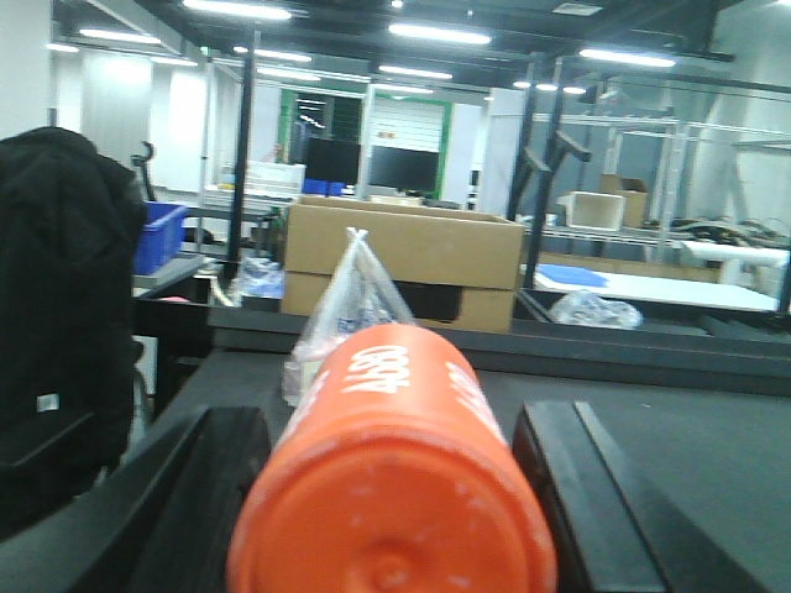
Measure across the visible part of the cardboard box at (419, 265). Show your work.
Real span ≈ 42.1 cm
Endpoints: (286, 253), (517, 274)
Span in the image = √((517 − 286)² + (274 − 253)²) = 232 px
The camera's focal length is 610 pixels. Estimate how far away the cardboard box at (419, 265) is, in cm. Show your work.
Distance = focal length × real span ÷ span in the image = 610 × 42.1 ÷ 232 = 110.7 cm
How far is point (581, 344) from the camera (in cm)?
112.5
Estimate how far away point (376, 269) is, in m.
0.952
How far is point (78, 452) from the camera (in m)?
1.106
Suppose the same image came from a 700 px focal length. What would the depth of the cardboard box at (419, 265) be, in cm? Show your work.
Distance = focal length × real span ÷ span in the image = 700 × 42.1 ÷ 232 = 127.0 cm
